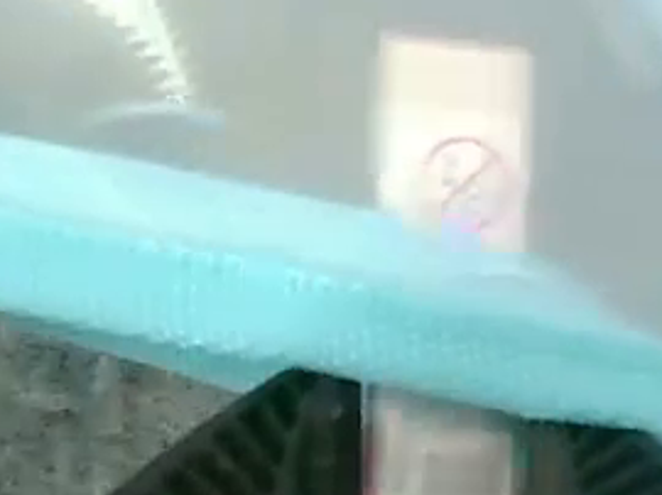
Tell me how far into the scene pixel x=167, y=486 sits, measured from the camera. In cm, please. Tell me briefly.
About 10.6 centimetres.
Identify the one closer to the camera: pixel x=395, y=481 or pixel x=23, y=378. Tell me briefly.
I'd say pixel x=395, y=481.
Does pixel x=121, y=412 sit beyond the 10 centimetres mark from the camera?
Yes.
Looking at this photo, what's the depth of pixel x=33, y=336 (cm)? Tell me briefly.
Its depth is about 24.6 centimetres.
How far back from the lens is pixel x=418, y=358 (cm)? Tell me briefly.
About 11.9 centimetres from the camera.
